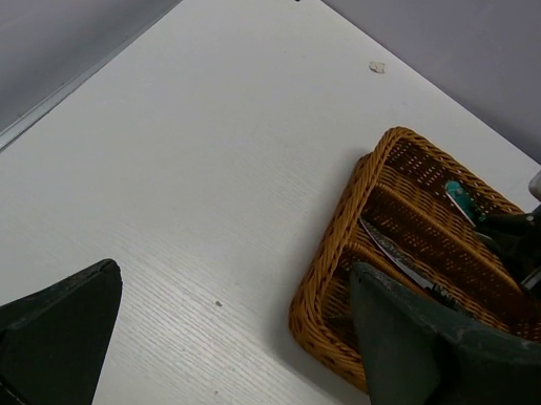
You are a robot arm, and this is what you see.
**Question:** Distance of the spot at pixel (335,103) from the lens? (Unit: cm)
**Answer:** 56.7

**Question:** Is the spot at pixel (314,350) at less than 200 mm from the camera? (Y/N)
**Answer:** N.

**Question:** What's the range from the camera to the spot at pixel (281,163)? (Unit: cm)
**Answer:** 49.0

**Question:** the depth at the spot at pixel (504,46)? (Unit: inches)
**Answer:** 23.4

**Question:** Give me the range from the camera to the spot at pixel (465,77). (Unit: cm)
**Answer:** 64.6

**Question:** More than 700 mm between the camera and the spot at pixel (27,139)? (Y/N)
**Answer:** N.

